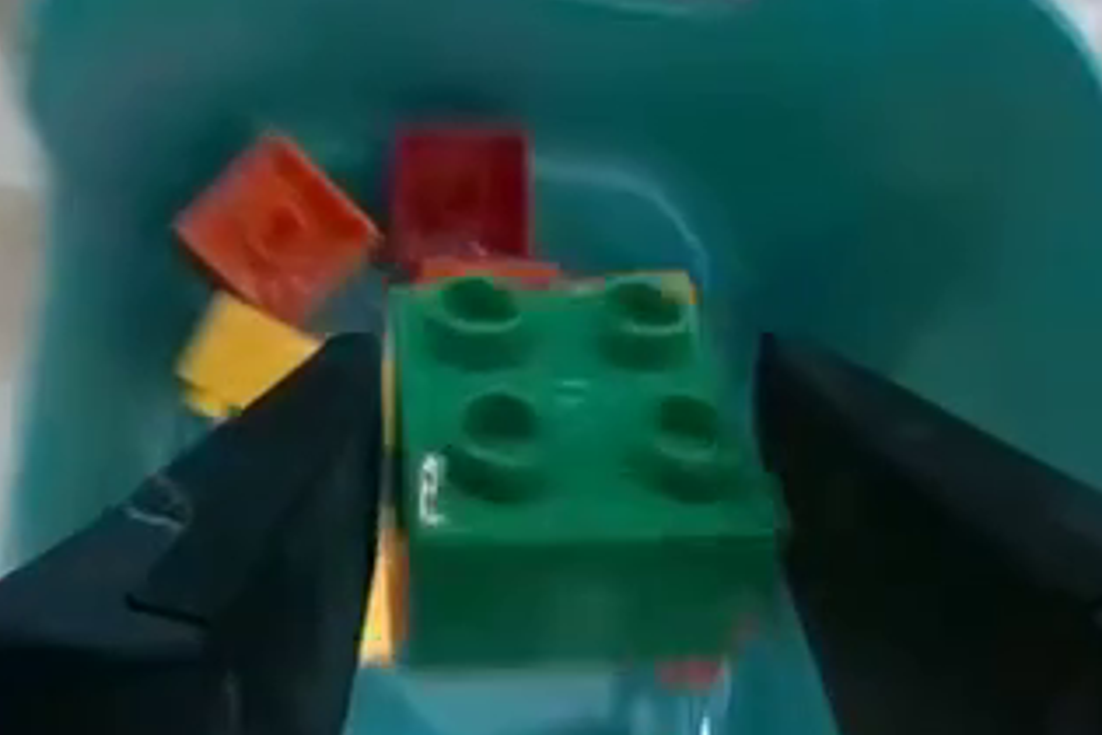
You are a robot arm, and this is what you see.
To grasp the green block at (589, 502), what opening width is needed in millimetres?
=> approximately 30 millimeters
Which is more close to camera, the teal bin at (830, 138) or the green block at (589, 502)?
=> the green block
